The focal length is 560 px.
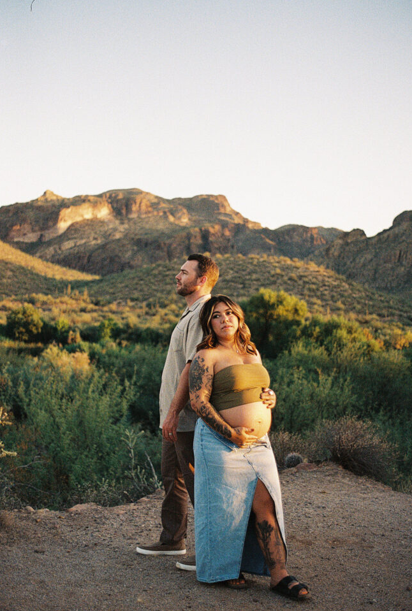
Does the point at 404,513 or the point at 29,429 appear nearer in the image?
the point at 404,513

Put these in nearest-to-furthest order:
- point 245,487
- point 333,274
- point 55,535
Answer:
1. point 245,487
2. point 55,535
3. point 333,274

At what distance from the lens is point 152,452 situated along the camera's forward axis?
8516 mm

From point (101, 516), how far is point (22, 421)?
4.92 meters

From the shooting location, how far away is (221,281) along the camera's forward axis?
40307 mm

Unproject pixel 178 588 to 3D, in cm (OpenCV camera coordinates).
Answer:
(-19, 192, 382)

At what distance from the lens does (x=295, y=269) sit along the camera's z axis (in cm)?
4340

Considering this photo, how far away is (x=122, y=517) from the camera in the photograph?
574 cm

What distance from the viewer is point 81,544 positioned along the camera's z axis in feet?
16.4

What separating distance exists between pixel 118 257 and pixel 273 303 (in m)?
59.6

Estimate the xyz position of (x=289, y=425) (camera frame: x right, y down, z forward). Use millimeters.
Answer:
(1469, 2100, 9830)

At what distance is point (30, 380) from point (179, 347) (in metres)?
8.47

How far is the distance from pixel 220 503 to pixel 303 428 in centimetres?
617

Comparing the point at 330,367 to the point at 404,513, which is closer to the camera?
the point at 404,513

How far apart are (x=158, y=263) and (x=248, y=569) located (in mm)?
47422

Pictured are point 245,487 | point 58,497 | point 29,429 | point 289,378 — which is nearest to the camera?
point 245,487

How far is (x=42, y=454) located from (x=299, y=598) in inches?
199

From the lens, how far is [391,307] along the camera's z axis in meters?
35.8

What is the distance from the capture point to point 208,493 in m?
3.62

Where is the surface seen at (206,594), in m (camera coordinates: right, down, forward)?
(0.01, 1.89, 3.67)

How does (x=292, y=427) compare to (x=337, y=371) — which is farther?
(x=337, y=371)

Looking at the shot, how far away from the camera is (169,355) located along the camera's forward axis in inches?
166

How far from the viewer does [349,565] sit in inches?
176
